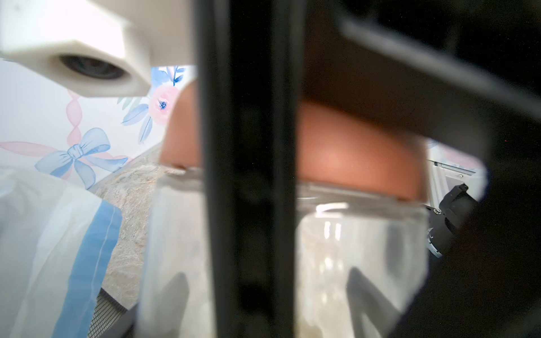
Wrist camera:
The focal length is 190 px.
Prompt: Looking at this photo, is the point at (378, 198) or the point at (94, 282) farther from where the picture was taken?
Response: The point at (94, 282)

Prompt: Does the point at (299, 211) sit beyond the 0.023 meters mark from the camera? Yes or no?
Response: Yes

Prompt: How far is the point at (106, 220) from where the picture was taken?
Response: 0.155 meters

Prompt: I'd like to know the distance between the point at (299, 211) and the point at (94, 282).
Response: 0.177 meters

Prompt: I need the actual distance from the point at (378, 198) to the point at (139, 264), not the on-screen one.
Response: 0.418 meters

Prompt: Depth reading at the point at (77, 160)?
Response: 0.443 meters

